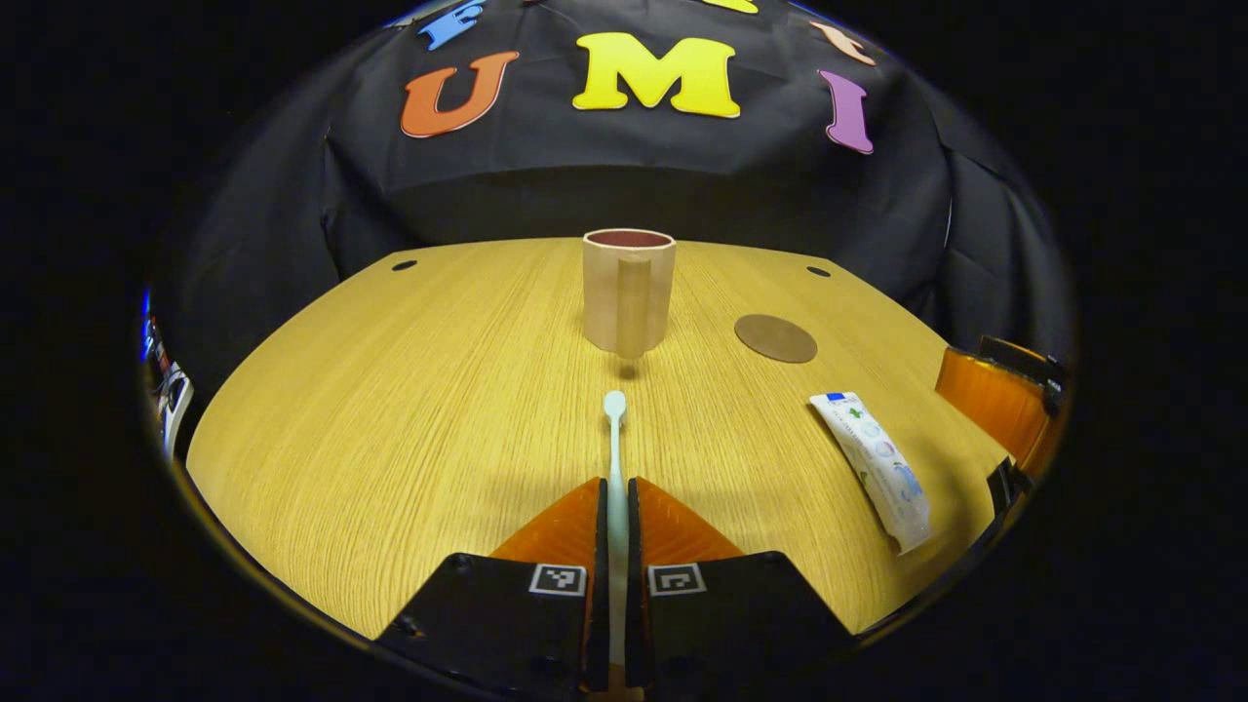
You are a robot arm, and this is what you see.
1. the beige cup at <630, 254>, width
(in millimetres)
Around 68 millimetres
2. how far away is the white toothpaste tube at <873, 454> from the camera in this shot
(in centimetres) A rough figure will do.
Around 15 centimetres
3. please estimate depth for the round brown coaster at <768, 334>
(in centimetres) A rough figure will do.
Around 30 centimetres
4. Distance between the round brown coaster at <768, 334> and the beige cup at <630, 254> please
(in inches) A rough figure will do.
Around 7 inches
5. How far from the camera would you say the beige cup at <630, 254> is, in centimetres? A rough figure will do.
Around 20 centimetres
